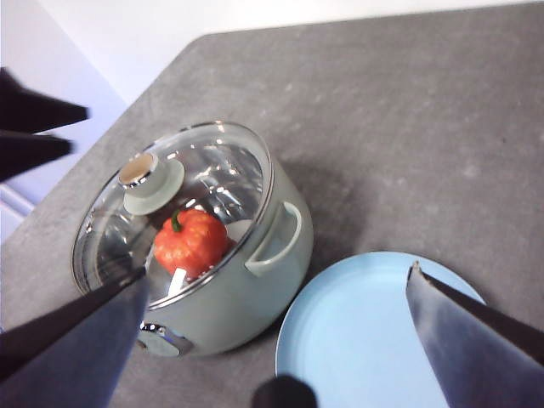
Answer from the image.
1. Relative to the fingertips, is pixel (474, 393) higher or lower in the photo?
lower
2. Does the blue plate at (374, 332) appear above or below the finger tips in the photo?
below
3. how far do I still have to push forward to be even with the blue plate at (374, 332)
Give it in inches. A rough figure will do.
7 inches
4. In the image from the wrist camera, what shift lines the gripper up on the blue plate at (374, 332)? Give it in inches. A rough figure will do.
right by 4 inches, down by 7 inches
